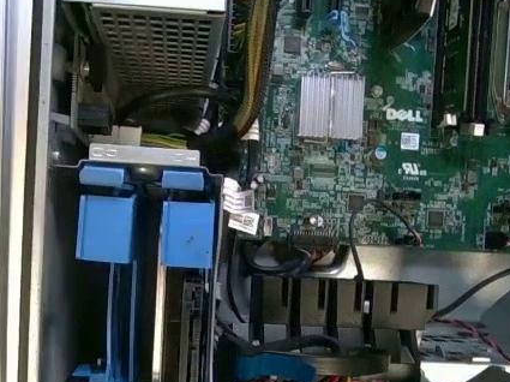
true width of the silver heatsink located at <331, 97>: 4.3 centimetres
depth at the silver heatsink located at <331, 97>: 32.1 centimetres
